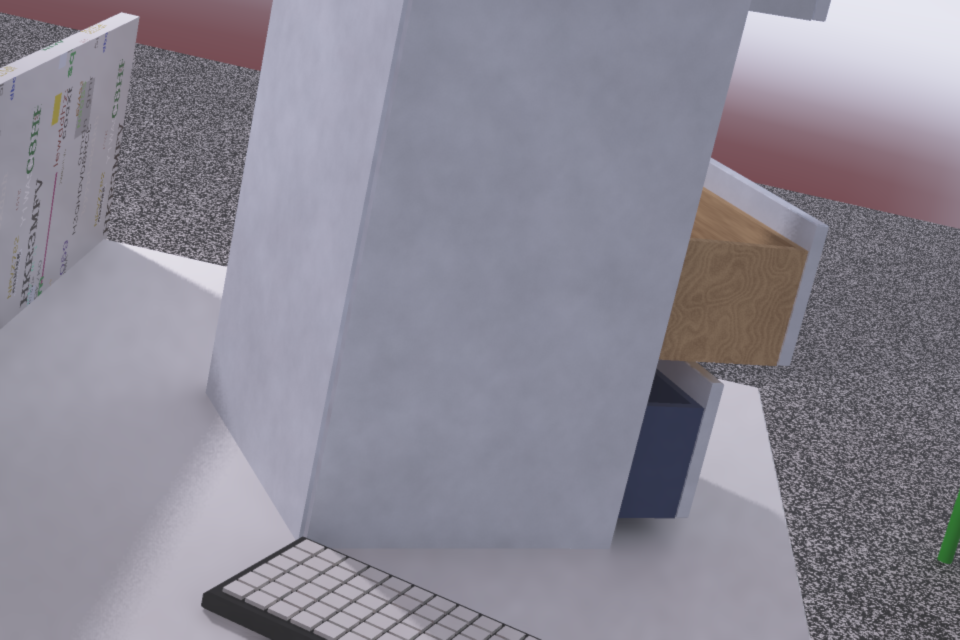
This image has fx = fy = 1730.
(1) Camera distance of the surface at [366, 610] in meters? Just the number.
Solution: 1.22
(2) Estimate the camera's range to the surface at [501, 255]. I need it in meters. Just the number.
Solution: 1.30
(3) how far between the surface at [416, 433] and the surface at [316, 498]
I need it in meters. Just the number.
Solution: 0.09
